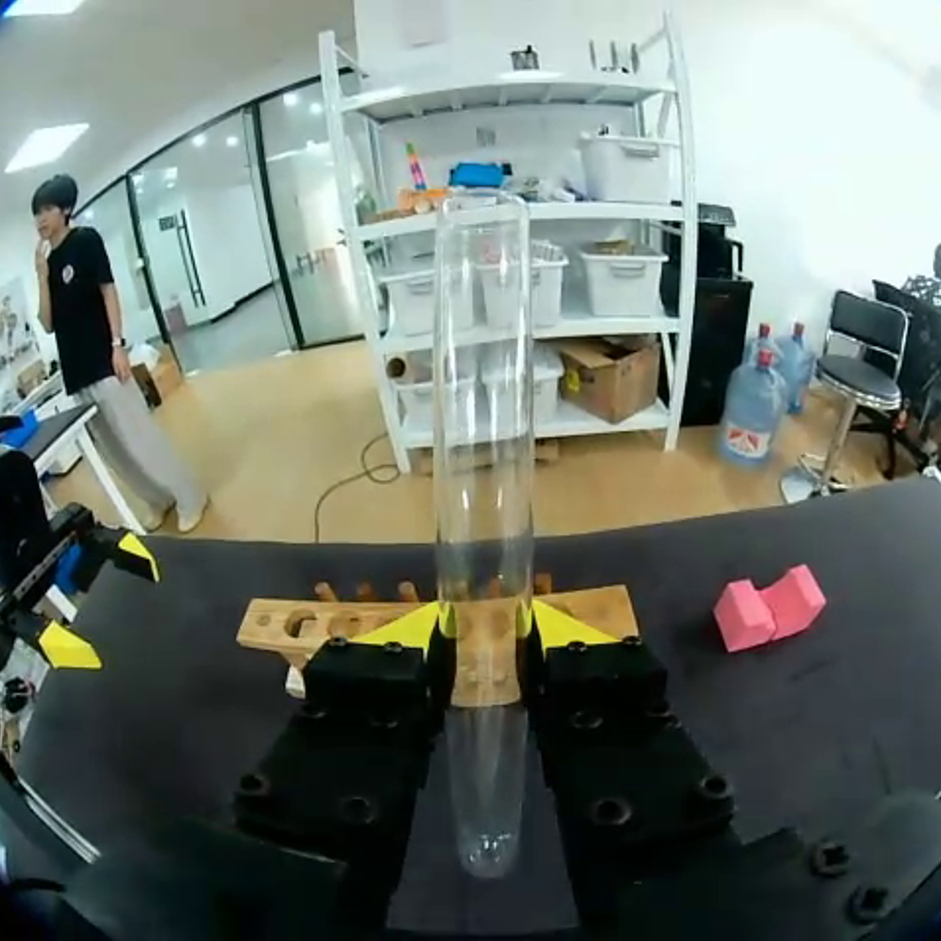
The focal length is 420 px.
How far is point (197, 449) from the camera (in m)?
2.102
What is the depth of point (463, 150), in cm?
138.2
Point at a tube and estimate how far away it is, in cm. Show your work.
Pixel: (481, 365)
Endpoints: (438, 534), (532, 534)
Span in the image = 532 - 438 = 94 px
Real span ≈ 2.2 cm
Distance from the camera = focal length * real span / span in the image = 420 * 2.2 / 94 = 9.8 cm
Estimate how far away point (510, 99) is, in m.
1.196
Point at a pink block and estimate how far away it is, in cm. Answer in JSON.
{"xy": [796, 601], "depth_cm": 24.4}
